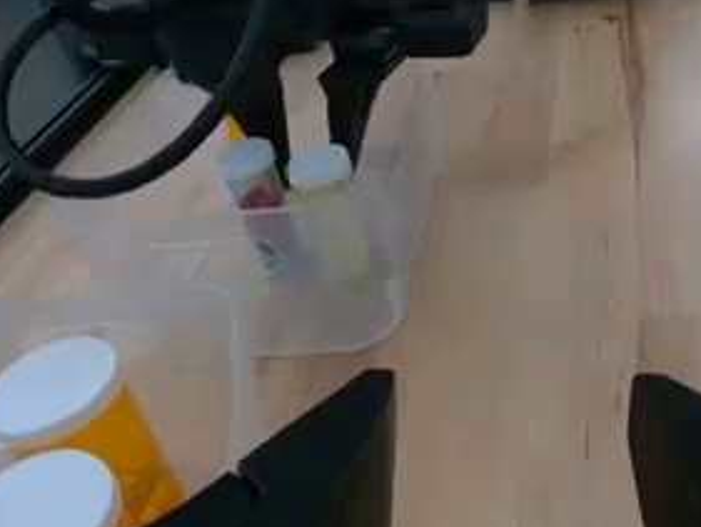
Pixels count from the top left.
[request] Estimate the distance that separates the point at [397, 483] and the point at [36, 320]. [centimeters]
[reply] They're about 24.0 centimeters apart.
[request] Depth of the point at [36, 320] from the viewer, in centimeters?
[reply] The point at [36, 320] sits about 44.8 centimeters away.
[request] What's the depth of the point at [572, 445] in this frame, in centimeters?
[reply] It's about 29.1 centimeters away.
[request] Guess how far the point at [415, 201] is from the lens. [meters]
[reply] The camera is 0.441 meters from the point at [415, 201].
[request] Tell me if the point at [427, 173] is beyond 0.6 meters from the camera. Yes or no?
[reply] No.
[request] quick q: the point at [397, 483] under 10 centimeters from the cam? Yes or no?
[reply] No.
